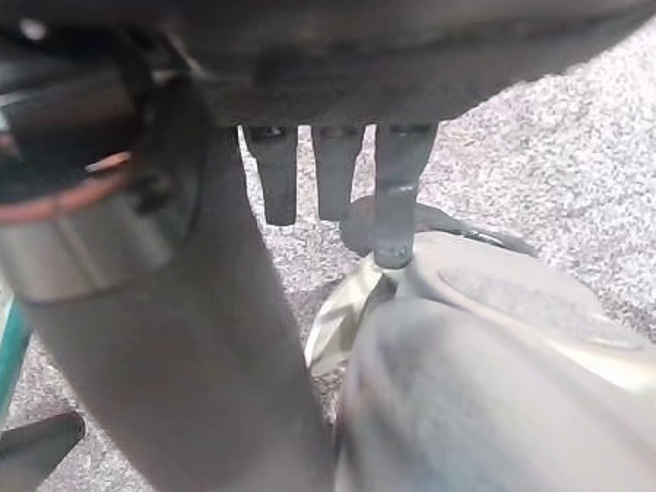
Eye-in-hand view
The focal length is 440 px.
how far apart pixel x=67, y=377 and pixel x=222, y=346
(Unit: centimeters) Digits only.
2.5
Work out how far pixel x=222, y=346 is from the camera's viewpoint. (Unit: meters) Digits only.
0.071
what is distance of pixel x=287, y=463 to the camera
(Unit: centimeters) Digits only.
9.7
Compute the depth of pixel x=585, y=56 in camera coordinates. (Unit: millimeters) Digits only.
61
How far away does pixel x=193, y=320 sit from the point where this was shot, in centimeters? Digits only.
6.4
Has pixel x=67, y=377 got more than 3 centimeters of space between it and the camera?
yes
